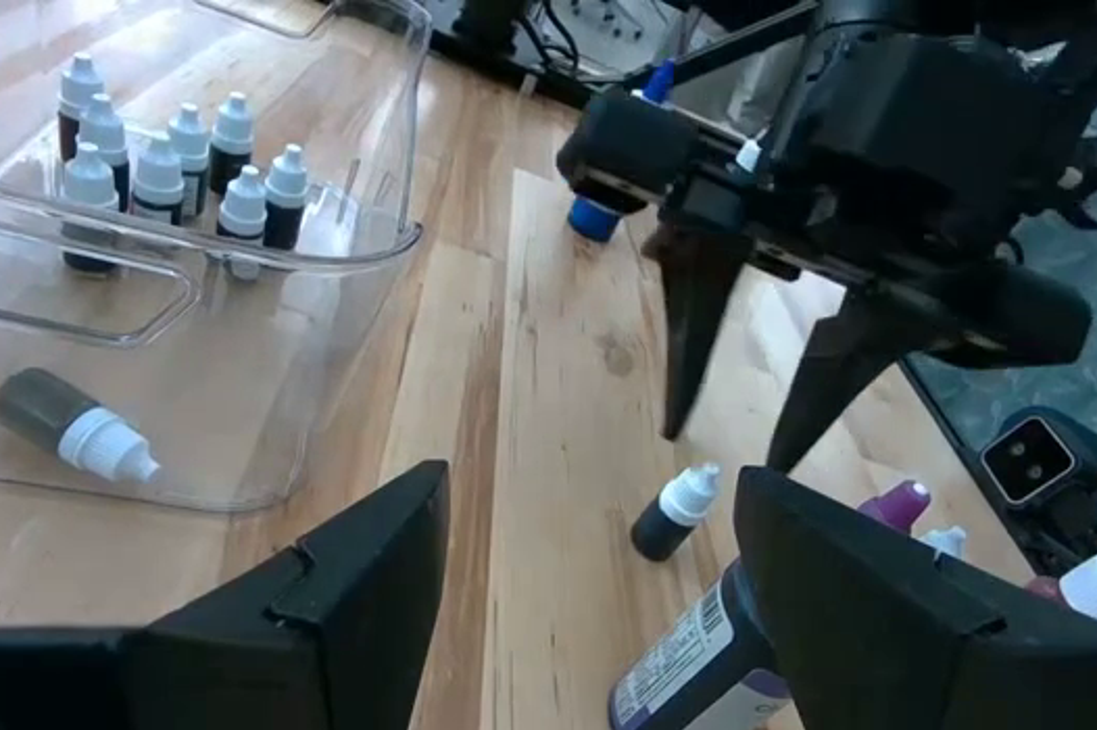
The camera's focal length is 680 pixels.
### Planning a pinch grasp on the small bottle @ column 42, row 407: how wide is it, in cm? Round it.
2

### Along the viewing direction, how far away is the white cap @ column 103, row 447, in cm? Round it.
19

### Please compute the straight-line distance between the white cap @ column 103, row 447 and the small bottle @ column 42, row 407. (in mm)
21

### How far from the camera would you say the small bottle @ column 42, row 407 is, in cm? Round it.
19

